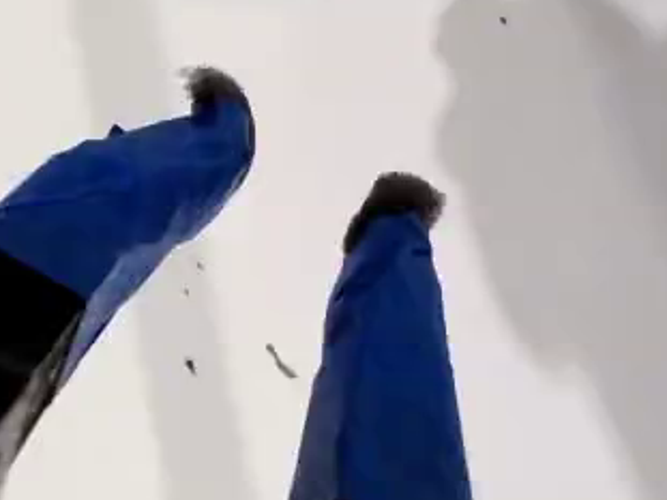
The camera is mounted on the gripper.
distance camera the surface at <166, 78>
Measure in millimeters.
279 mm

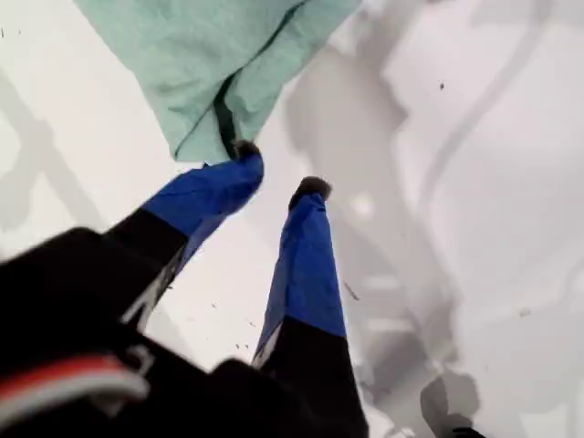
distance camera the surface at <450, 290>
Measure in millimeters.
260 mm

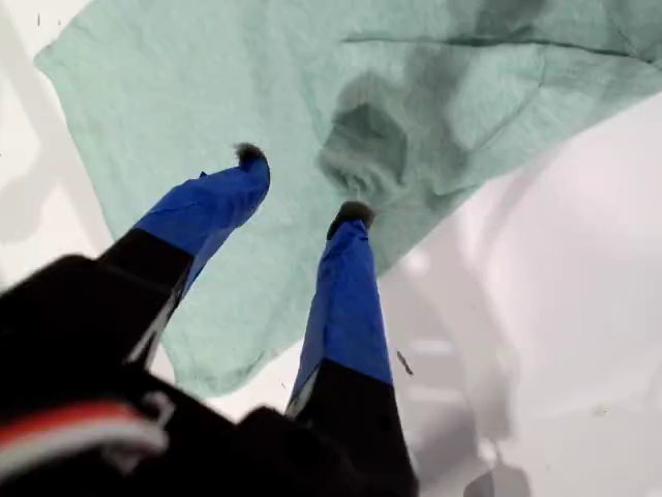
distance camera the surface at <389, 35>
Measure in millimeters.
241 mm

